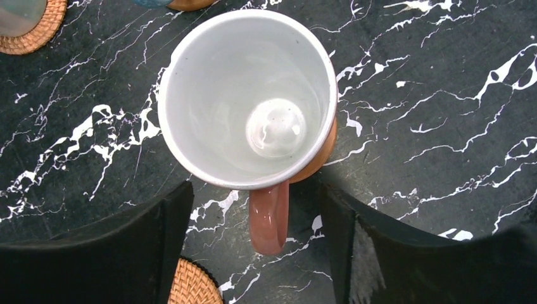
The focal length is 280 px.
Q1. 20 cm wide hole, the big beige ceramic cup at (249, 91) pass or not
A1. Yes

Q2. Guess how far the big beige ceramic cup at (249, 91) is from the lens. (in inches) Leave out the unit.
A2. 6.1

